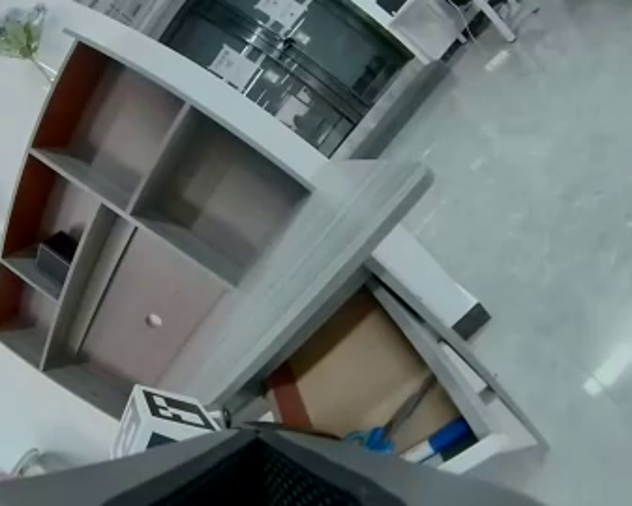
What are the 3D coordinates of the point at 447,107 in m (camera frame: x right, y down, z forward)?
(1.125, -1.221, 2.255)

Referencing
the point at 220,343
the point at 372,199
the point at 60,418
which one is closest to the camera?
the point at 372,199

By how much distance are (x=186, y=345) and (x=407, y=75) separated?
11.772ft

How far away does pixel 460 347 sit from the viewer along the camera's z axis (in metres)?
0.338

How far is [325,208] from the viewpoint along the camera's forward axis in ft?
1.208

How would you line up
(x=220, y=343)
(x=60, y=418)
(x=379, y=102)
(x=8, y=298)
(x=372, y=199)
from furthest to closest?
(x=379, y=102)
(x=60, y=418)
(x=8, y=298)
(x=220, y=343)
(x=372, y=199)

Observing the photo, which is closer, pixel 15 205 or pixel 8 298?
pixel 15 205

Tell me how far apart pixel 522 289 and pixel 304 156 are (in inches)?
32.57

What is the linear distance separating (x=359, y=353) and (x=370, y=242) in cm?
16.1

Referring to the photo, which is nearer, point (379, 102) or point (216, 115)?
point (216, 115)

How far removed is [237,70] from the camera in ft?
10.090

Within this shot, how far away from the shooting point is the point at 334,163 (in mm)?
523

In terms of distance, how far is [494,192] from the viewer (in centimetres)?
127.7

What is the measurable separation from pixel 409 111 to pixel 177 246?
3.082m

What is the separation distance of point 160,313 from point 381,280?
65.2 centimetres

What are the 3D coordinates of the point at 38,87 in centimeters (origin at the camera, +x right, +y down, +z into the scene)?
(-65.8, -45.3, 45.3)

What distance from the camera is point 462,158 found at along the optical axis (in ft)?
5.470

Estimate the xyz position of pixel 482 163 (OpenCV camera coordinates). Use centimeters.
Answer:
(91.2, -49.1, 147.0)

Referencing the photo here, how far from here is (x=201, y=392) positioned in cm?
30.5

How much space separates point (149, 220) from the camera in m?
0.512

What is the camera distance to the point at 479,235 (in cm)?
121.0

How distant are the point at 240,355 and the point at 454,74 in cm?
326.5

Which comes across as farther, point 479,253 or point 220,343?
point 479,253
